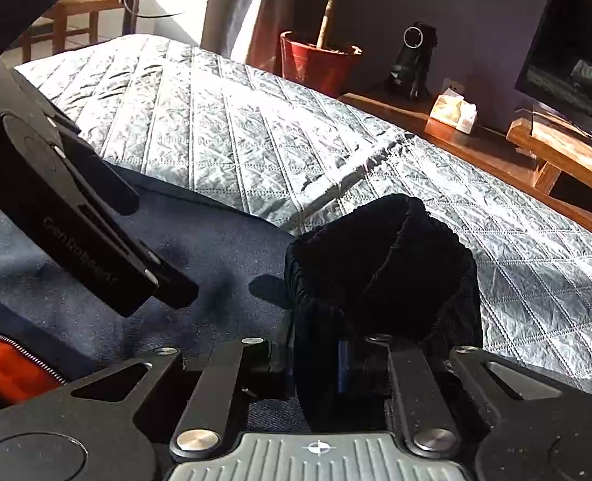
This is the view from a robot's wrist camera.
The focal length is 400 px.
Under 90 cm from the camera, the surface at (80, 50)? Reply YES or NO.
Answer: YES
